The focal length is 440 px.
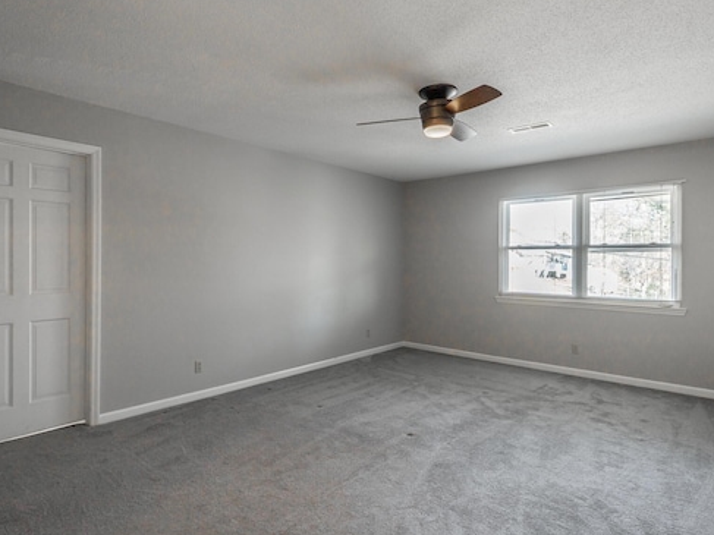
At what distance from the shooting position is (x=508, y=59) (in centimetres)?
277

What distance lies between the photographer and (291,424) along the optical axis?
3.64m

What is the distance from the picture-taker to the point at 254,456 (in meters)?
3.04

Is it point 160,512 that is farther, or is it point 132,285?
point 132,285

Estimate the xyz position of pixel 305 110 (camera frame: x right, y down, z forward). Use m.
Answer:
(-0.44, -1.33, 3.66)

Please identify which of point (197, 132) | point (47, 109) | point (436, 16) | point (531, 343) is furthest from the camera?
point (531, 343)

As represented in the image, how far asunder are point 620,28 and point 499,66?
69cm

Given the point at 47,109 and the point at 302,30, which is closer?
the point at 302,30

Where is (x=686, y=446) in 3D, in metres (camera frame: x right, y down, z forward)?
(2.43, 1.32, 3.34)

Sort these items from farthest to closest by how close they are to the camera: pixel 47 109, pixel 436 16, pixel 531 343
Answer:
pixel 531 343, pixel 47 109, pixel 436 16

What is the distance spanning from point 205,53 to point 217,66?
185mm

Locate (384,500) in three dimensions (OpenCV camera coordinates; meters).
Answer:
(0.15, 1.32, 2.53)

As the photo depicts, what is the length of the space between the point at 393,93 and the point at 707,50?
76.1 inches

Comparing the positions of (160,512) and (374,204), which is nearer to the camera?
(160,512)

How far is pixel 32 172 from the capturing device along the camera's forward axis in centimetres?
326

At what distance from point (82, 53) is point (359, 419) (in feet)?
11.0

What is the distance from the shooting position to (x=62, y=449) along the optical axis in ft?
10.1

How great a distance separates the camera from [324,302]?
5.65 metres

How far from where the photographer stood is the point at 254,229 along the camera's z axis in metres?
4.75

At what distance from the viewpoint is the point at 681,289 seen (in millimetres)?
4709

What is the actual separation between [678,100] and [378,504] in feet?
12.1

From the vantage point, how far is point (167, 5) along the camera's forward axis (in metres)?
2.15

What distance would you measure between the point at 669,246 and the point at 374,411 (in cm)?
362
